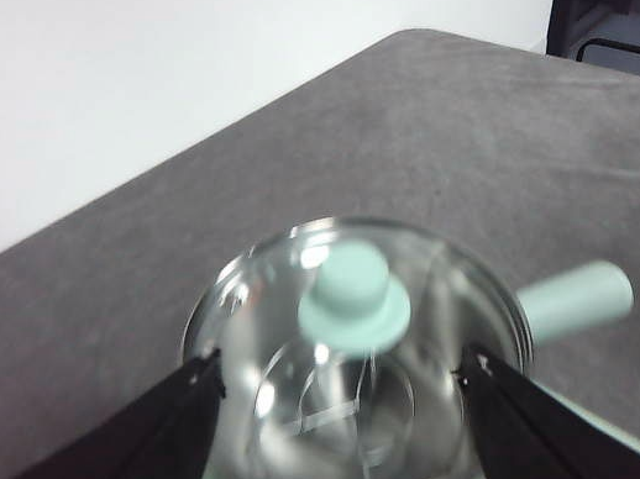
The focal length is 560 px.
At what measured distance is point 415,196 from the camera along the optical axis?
56.8 centimetres

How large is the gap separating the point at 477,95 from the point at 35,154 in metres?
0.516

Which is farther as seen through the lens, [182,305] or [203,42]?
[203,42]

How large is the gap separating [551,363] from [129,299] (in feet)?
1.128

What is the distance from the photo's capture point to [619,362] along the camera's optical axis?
0.403m

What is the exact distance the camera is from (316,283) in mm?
240

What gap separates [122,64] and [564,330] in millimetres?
483

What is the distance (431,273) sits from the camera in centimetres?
29.7

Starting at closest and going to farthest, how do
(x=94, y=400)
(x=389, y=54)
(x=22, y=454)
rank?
(x=22, y=454), (x=94, y=400), (x=389, y=54)

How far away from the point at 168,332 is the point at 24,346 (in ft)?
0.375

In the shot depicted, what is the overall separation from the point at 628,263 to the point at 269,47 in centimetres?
48.2

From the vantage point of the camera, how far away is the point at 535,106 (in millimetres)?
686

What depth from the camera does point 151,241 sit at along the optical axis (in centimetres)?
54.4

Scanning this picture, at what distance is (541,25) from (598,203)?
94.9 cm

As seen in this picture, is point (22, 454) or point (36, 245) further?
point (36, 245)

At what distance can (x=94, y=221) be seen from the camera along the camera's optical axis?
1.885 feet

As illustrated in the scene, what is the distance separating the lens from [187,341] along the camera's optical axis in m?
0.269

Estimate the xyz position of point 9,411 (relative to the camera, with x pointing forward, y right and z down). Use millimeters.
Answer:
(414, -221, 123)

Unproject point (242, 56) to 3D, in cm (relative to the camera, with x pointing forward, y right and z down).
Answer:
(68.2, -9.3, -22.3)

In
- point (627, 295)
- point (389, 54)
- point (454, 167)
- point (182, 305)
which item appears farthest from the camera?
point (389, 54)

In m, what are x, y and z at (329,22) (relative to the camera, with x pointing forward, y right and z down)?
(0.773, 0.013, -0.301)

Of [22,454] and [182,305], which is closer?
[22,454]

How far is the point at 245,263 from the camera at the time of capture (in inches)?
11.79
